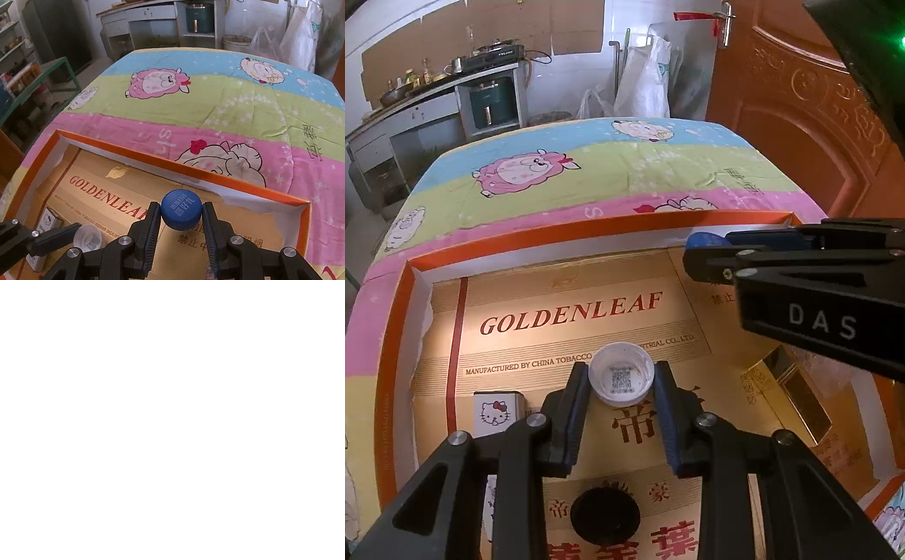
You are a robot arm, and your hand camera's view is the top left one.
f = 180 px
1. Could you check if the cartoon quilt near column 242, row 109 is closer to the camera than 90 mm?
no
2. The blue cap near column 182, row 209 and the spot at pixel column 146, row 19: which of them is farther from the lens? Answer in a sentence.
The spot at pixel column 146, row 19 lies farther out.
3. Could you estimate how far the spot at pixel column 259, row 260 is from the camera? Answer in a sentence.
The spot at pixel column 259, row 260 sits about 54 mm away.
4. From the cartoon quilt near column 242, row 109, how far is the blue cap near column 182, row 209? Answer in a sentence.
The distance is about 165 mm.
